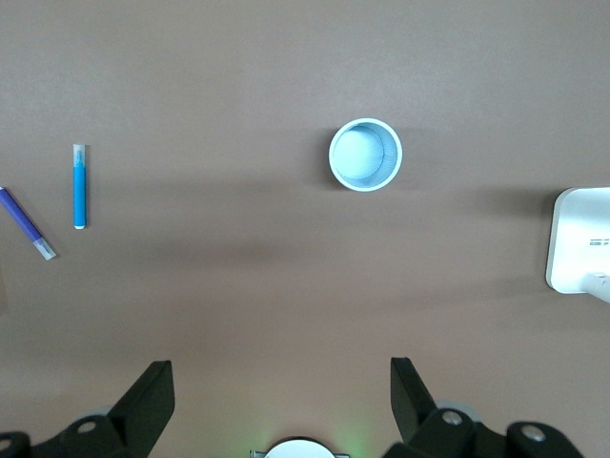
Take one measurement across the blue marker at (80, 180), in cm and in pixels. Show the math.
Actual size ≈ 12.9 cm
Endpoints: (80, 145), (80, 228)
Apparent size = 228 - 145 = 83 px
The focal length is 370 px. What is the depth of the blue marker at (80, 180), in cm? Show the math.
Depth = focal length * actual size / apparent size = 370 * 12.9 / 83 = 57.5 cm
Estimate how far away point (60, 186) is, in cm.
57.2
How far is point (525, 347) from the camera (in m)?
0.623
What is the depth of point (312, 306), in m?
0.614
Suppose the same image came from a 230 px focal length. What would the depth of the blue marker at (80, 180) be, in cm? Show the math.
Depth = focal length * actual size / apparent size = 230 * 12.9 / 83 = 35.7 cm
